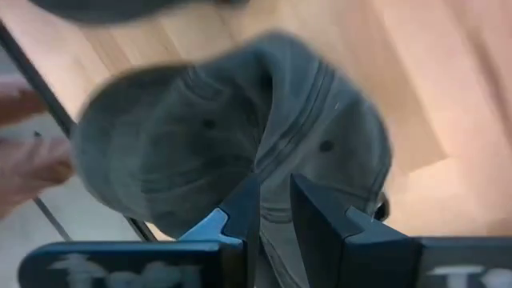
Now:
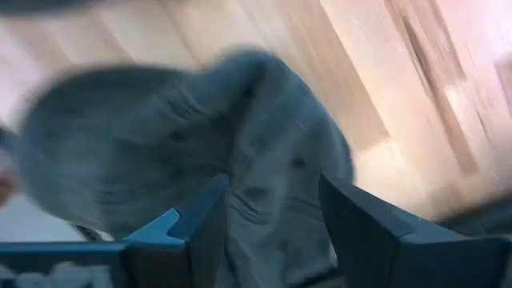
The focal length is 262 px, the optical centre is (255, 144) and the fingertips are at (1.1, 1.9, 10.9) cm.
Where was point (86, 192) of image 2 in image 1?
[133, 184]
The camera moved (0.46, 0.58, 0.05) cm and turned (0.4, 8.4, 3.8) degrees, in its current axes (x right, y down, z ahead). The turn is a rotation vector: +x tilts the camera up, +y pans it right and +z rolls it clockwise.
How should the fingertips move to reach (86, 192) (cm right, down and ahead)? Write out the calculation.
Same point in image 1: (133, 184)
Lens distortion: small
With the camera's turn undone = (133, 184) rotated by (-0.4, -8.4, -3.8) degrees = (86, 199)
Disparity in y = 199 − 192 = 7 px, too small to triangulate
Depth by eye ≈ 20.8 cm
Right of the camera ≈ -13.7 cm
Down from the camera ≈ 3.9 cm
From the fingertips = (right, down, depth) − fingertips = (-13.7, 3.9, 20.8) − (1.1, 1.9, 10.9) = (-14.8, 2.0, 9.9) cm
If I closed now, would that point be between the fingertips? no
